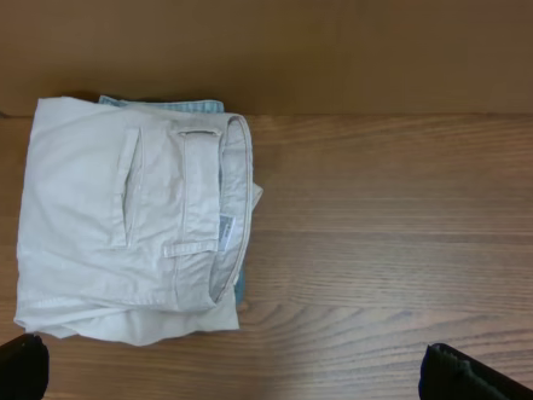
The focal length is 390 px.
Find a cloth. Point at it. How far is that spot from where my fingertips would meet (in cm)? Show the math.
Where the fingertips would meet: at (233, 357), depth: about 9.5 cm
Cloth: at (129, 259), depth: about 39.9 cm
Ahead = object depth - fingertip depth = 39.9 - 9.5 = 30.4 cm
Right of the fingertips: about -10.9 cm
Down from the fingertips: about 0.7 cm
Straight-line distance = sqrt(ahead^2 + right^2 + down^2) = sqrt(30.4^2 + (-10.9)^2 + 0.7^2) = 32.3 cm
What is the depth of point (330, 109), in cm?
51.4
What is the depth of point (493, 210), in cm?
47.0
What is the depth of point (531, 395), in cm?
6.7
